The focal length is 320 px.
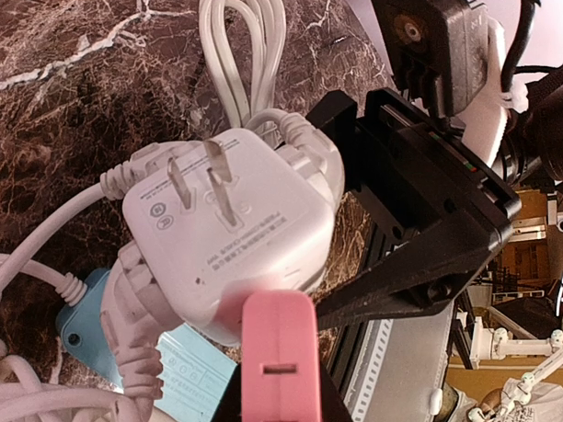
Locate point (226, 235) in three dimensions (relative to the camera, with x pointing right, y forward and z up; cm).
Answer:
(-1.6, 8.9, -0.7)

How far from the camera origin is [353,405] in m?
0.319

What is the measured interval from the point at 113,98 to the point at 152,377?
158 mm

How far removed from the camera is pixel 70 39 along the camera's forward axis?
144 mm

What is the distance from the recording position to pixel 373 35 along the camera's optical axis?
0.550m

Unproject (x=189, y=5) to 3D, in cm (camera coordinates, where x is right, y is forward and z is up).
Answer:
(-7.5, 21.4, 16.9)

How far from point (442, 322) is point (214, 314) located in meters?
0.703

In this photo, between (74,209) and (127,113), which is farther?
(127,113)

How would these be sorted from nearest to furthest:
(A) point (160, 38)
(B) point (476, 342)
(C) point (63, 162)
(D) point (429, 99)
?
(D) point (429, 99), (C) point (63, 162), (A) point (160, 38), (B) point (476, 342)

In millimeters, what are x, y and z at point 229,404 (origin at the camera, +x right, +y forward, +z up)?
(-13, 67, -48)

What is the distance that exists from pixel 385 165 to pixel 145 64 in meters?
0.166

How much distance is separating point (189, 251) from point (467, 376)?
1848 mm

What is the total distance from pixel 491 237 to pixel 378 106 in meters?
0.094

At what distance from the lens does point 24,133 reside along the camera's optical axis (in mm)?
125

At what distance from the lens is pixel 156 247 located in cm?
8.9

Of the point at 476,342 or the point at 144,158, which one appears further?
the point at 476,342

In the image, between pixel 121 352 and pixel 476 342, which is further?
pixel 476 342

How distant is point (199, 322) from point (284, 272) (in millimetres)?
28

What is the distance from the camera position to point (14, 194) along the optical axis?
0.395 ft

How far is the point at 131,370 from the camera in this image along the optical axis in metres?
0.089

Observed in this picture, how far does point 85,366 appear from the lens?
13.5 cm

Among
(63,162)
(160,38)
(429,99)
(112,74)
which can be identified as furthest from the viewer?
(160,38)

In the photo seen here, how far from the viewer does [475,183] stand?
114 mm
